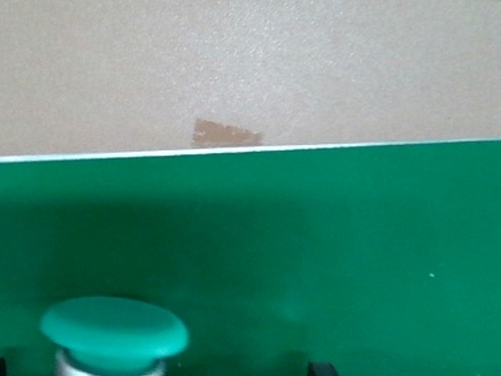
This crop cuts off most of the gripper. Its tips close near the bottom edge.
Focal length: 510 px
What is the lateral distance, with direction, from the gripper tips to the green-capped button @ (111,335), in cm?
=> left: 1.2 cm
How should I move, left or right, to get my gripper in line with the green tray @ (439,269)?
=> right
